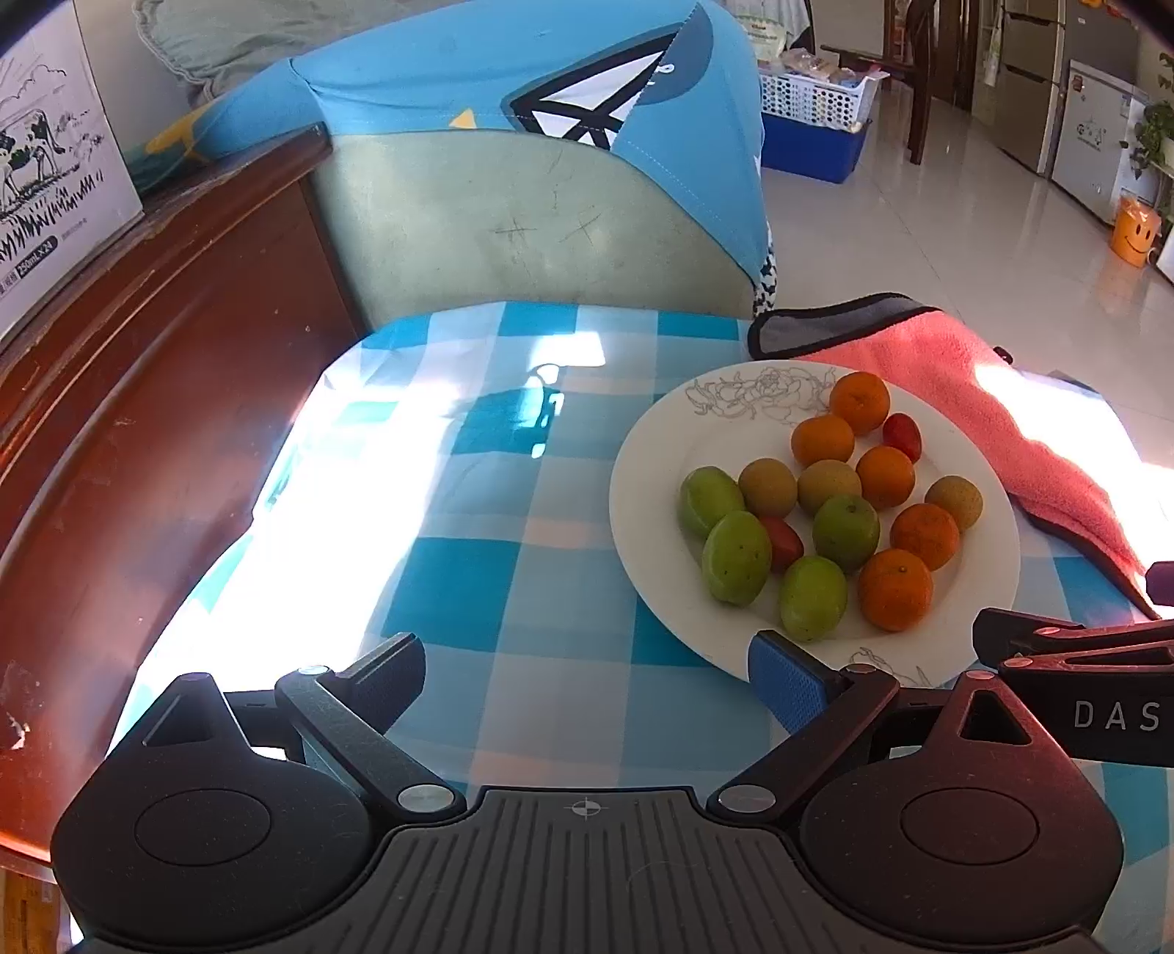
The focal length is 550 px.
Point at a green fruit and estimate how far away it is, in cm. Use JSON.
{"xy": [735, 558], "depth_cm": 20.2}
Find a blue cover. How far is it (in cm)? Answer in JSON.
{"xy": [650, 81], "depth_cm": 24.6}
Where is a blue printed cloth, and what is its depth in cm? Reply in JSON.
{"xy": [434, 494], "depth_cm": 28.4}
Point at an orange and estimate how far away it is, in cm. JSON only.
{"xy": [894, 584], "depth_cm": 18.8}
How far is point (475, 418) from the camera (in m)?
0.319
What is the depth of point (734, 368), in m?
0.301
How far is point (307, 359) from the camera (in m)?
0.344
